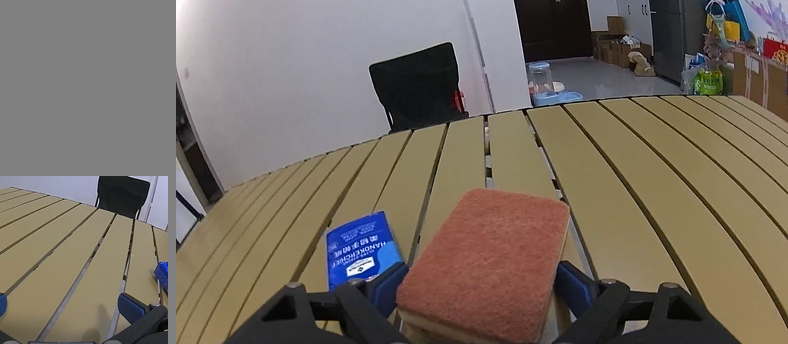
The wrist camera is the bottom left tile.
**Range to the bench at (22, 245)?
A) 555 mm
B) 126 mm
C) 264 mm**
C) 264 mm

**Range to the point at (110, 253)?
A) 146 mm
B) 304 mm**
B) 304 mm

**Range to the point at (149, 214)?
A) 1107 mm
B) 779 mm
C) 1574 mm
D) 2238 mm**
C) 1574 mm

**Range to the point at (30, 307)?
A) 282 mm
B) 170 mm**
B) 170 mm

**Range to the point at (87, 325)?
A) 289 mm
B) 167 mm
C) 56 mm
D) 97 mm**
B) 167 mm

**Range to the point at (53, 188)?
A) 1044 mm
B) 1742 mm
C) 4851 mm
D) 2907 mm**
B) 1742 mm

